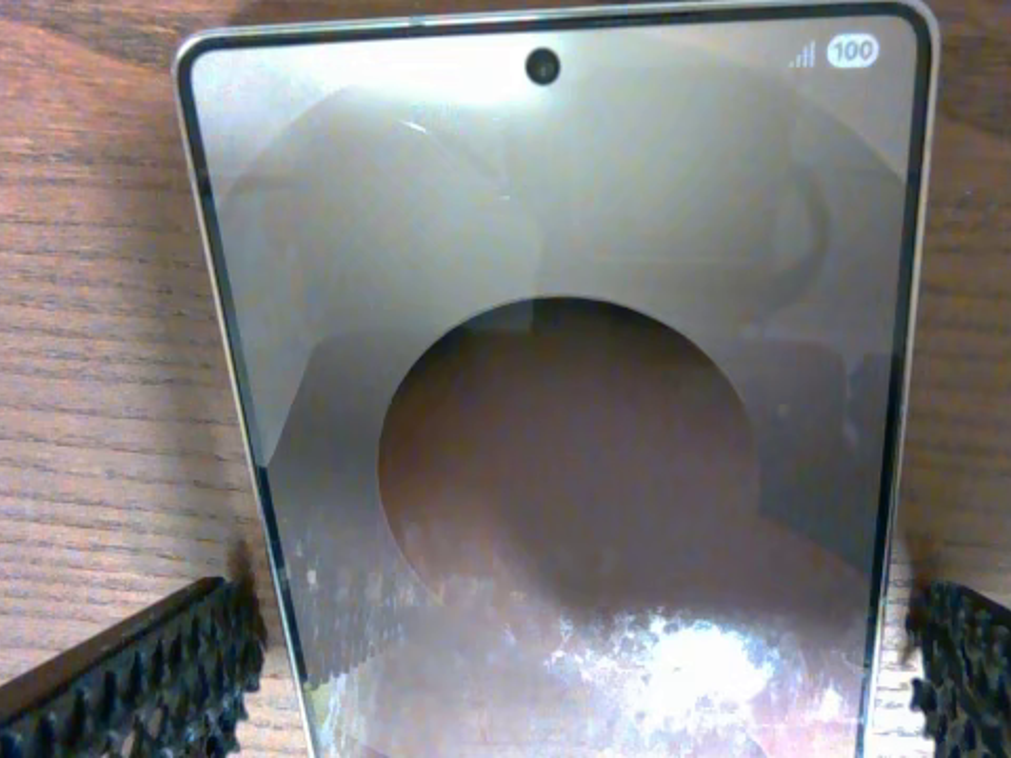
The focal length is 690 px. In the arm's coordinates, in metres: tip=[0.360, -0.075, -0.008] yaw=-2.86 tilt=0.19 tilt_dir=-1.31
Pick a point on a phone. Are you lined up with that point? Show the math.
Phone: at (559, 211)
Spot straight below the gripper: (591, 621)
Offset right in the image ≈ -0.005 m
Offset up in the image ≈ 0.056 m
Image right, in the arm's axes = (cos(yaw), sin(yaw)) = (cos(-2.86), sin(-2.86)) = (-0.961, -0.278)
Image up, in the arm's axes = (-sin(yaw), cos(yaw)) = (0.278, -0.961)
Move = offset right · image right + offset up · image up = -0.005 · (-0.961, -0.278) + 0.056 · (0.278, -0.961) = (0.020, -0.052) m
Goal = tip + move = (0.360, -0.075) + (0.020, -0.052) = (0.380, -0.127) m
Distance to move = √(0.020² + (-0.052)²) = 0.056 m
Lined up (within 0.02 m)? 0.056 ≥ 0.02, so no
